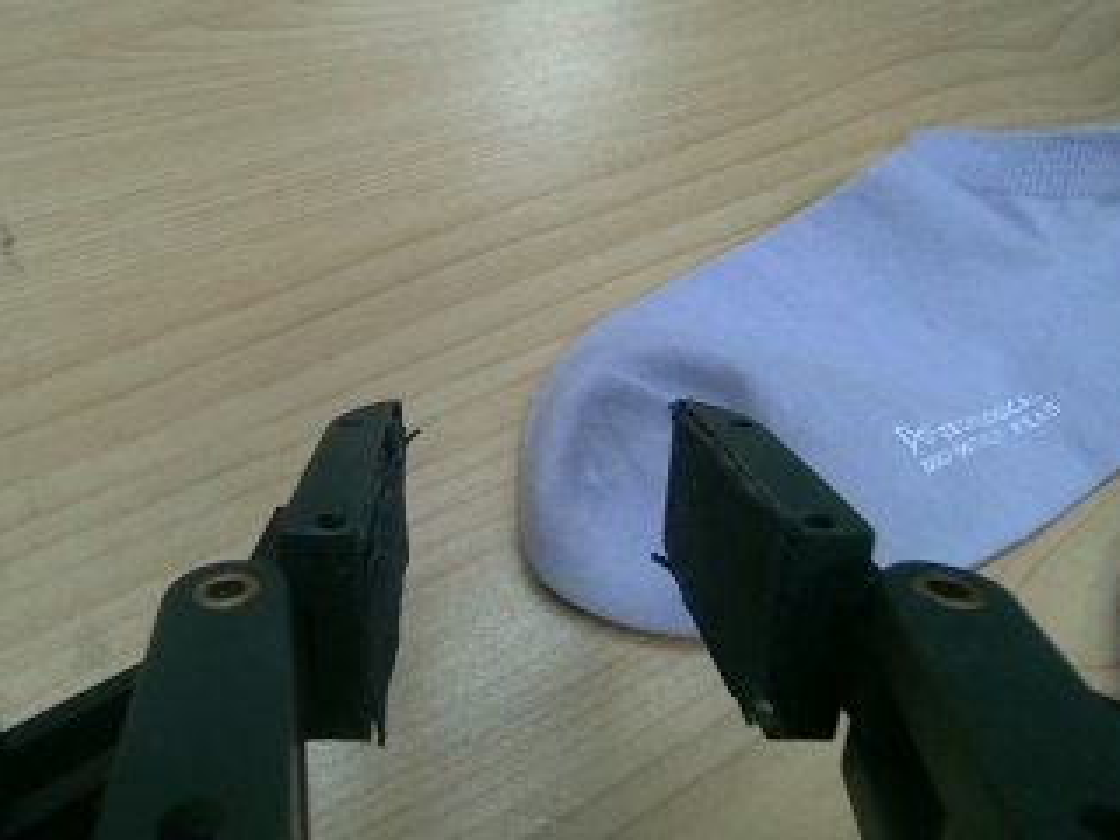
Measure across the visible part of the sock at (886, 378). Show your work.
Real size ≈ 8.3 cm
Endpoints: (792, 220), (991, 553)
Size in pixels = sqrt((991 - 792)^2 + (553 - 220)^2) = 388 px
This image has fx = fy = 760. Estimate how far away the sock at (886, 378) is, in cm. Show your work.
Distance from the camera = focal length * real size / size in pixels = 760 * 8.3 / 388 = 16.3 cm
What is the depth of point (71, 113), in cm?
19.7
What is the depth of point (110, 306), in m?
0.166
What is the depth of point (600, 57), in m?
0.213
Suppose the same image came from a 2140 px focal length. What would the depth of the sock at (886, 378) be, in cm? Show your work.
Distance from the camera = focal length * real size / size in pixels = 2140 * 8.3 / 388 = 45.8 cm
